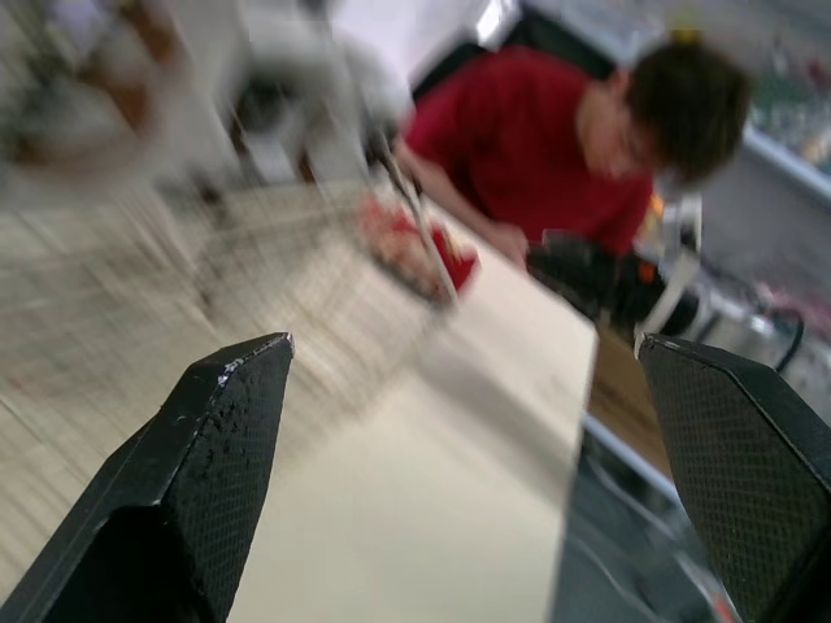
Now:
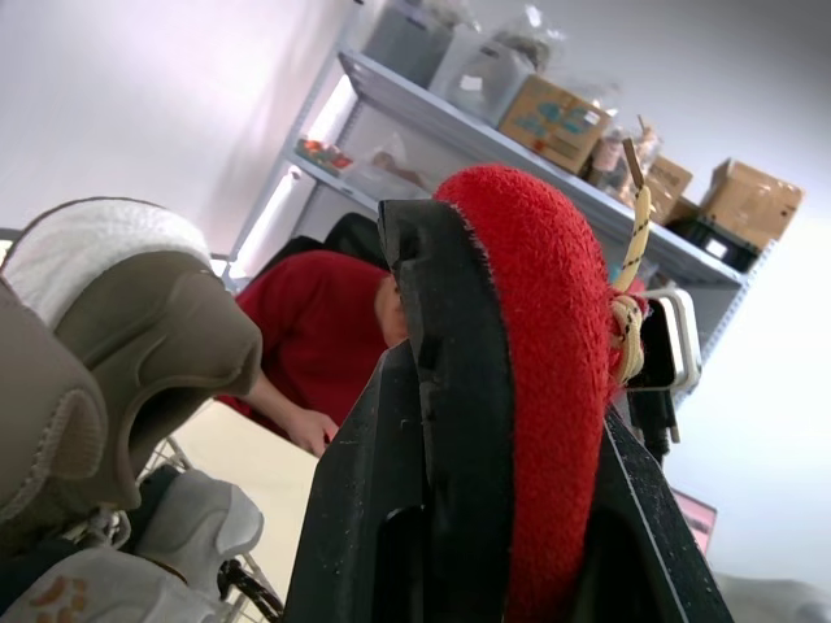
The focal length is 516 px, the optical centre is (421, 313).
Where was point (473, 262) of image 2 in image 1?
moved
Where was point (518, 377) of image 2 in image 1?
moved
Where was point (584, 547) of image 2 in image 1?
on the gripper
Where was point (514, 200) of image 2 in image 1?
moved
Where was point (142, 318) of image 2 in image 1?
out of view
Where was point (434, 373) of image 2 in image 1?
on the gripper
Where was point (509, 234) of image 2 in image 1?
moved
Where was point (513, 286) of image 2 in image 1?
moved
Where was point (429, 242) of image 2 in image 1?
moved
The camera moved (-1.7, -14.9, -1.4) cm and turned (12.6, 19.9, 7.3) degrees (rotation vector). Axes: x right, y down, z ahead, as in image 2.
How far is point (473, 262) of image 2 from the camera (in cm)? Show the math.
Match in image 1: it moved, so can't triangulate
Depth by eye ≈ 6.4 cm
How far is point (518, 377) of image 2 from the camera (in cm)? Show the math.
Match in image 1: it moved, so can't triangulate
Depth by eye ≈ 5.8 cm
